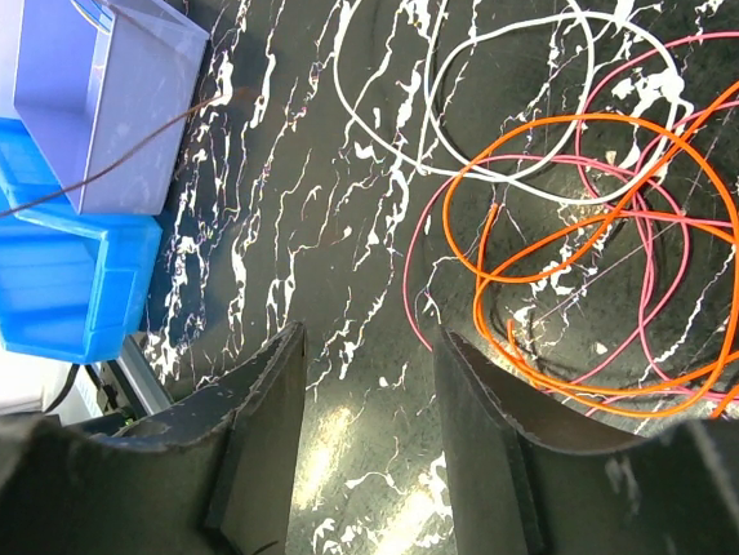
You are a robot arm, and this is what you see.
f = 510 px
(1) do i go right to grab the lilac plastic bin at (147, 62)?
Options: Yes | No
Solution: No
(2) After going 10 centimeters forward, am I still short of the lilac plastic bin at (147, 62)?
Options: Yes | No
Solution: Yes
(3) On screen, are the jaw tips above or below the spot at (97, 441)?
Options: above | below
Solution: above
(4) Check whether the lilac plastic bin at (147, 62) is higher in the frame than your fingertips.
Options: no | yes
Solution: yes
